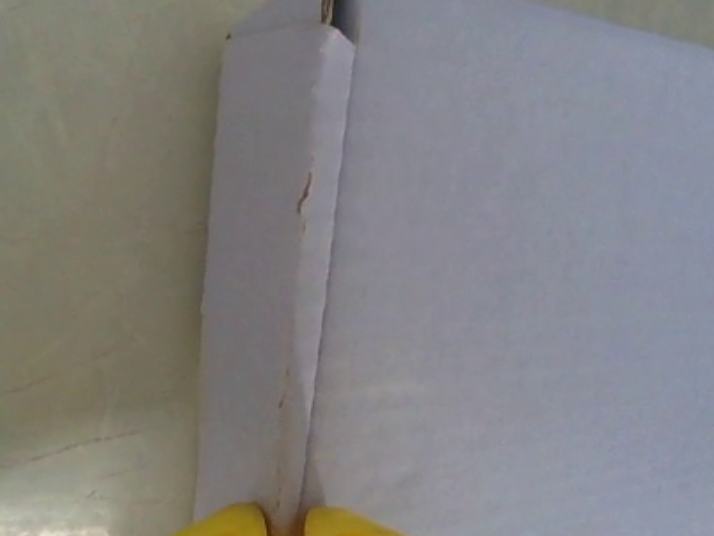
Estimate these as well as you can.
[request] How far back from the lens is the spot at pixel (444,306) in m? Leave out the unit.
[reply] 0.101
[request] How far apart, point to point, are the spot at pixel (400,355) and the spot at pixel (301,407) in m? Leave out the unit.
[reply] 0.017
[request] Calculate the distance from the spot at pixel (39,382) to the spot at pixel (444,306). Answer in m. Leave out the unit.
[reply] 0.060
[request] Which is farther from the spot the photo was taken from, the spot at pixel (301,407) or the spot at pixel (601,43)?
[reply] spot at pixel (601,43)
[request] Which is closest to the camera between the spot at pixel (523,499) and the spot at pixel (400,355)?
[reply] spot at pixel (400,355)
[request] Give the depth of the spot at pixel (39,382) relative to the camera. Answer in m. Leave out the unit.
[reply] 0.097
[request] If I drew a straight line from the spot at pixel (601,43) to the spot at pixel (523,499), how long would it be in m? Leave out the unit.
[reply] 0.074
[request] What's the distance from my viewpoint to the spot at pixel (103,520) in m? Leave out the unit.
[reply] 0.107
